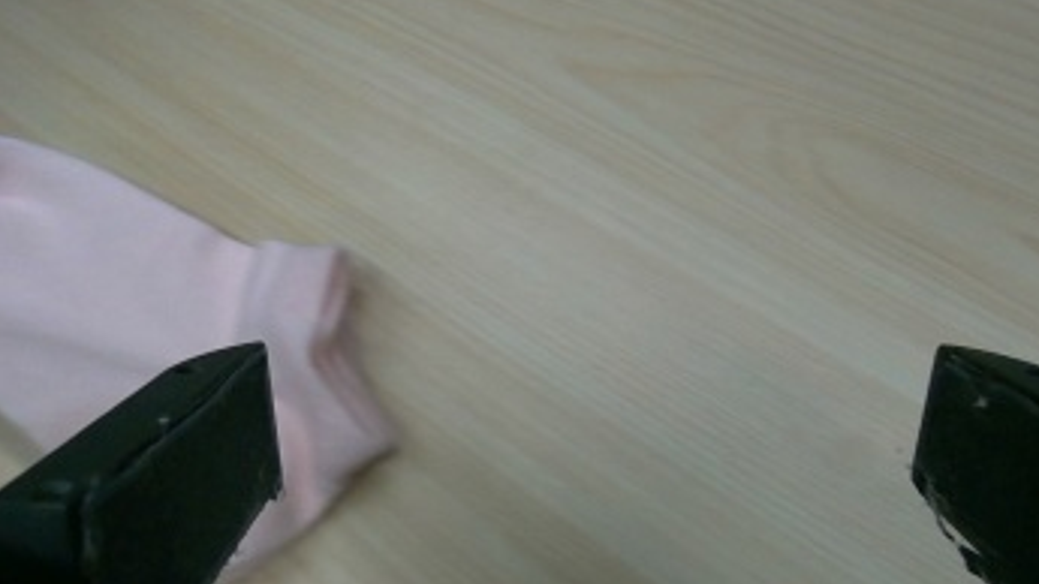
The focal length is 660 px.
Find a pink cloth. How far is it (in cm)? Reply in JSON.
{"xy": [73, 284], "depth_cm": 20.6}
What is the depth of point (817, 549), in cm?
16.4
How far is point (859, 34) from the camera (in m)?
0.24
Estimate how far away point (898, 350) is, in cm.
18.5
